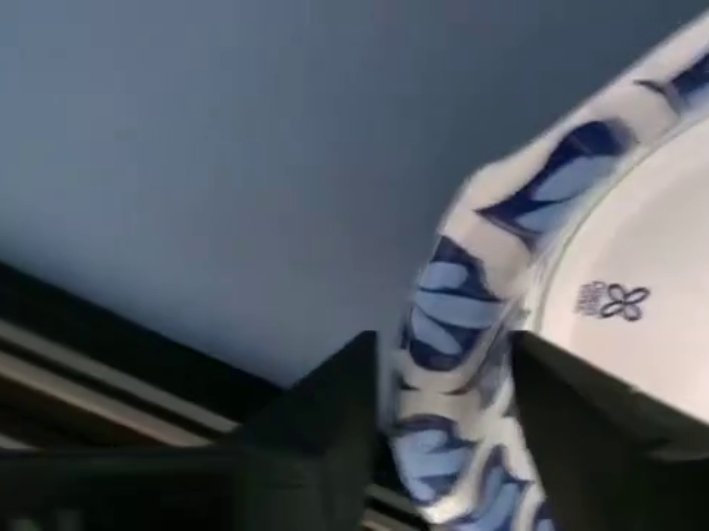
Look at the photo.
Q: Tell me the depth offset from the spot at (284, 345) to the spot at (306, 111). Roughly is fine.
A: about -4 centimetres
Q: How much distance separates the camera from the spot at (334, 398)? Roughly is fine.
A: about 7 centimetres
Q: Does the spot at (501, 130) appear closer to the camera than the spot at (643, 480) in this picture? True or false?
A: false
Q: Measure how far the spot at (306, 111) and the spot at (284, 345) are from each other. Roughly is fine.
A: about 8 centimetres
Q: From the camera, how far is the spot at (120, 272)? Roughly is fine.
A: about 17 centimetres
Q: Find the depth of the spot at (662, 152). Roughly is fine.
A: about 10 centimetres
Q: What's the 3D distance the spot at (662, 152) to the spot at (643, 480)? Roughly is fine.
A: about 8 centimetres
